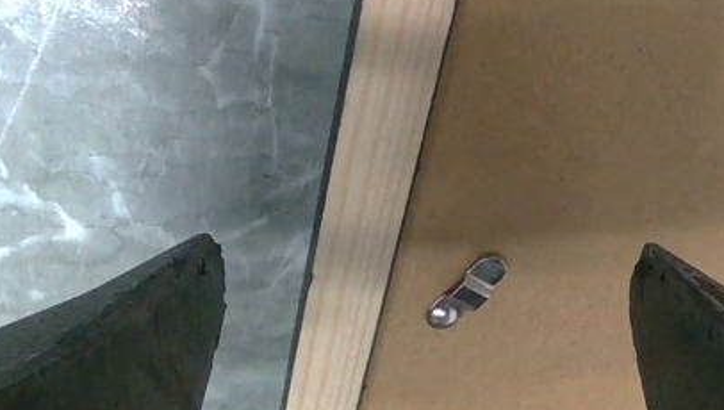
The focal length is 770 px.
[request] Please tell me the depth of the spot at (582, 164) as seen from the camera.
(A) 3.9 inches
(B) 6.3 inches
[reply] (B)
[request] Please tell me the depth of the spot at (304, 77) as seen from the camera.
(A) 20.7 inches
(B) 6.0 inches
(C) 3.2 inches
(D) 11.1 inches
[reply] (B)
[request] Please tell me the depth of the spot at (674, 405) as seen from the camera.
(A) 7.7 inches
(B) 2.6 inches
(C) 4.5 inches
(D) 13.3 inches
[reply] (C)
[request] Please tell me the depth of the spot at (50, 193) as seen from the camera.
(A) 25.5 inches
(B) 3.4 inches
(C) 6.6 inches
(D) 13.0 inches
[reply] (C)
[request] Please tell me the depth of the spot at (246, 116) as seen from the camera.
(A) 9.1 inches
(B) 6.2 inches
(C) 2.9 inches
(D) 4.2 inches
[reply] (B)
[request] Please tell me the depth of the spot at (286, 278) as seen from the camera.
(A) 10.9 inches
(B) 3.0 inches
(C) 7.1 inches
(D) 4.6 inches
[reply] (C)
